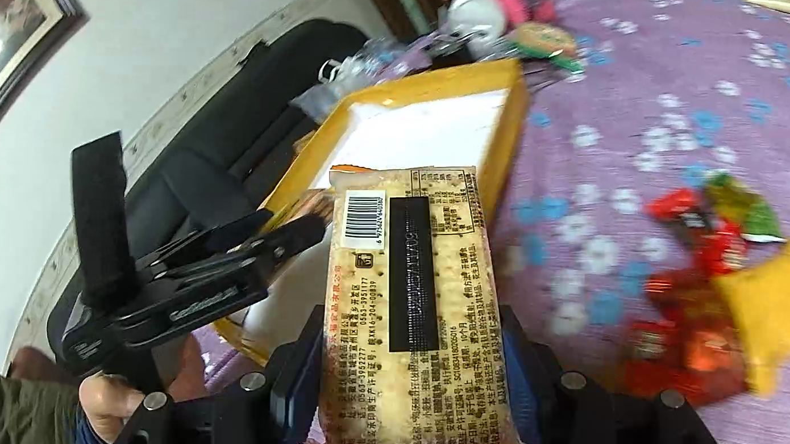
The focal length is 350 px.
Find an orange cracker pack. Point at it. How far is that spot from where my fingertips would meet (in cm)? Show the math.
Where the fingertips would meet: at (416, 317), depth ≈ 12.9 cm
Orange cracker pack: at (415, 310), depth ≈ 10.4 cm
Forward = object depth − fingertip depth = 10.4 − 12.9 = -2.5 cm
Right of the fingertips ≈ 0.0 cm
Down from the fingertips ≈ -0.9 cm
Distance = √(forward² + right² + down²) = √((-2.5)² + 0.0² + (-0.9)²) = 2.7 cm
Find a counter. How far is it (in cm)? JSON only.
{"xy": [670, 77], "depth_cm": 25.4}
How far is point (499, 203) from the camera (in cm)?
24.9
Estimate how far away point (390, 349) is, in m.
0.098
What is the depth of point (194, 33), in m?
1.099
